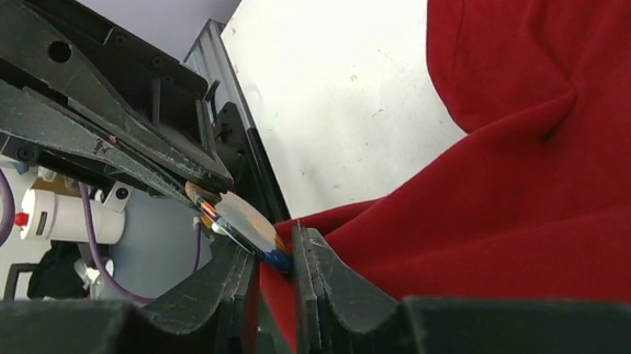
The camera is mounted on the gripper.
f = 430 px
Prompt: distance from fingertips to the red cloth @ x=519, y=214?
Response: 6.8 inches

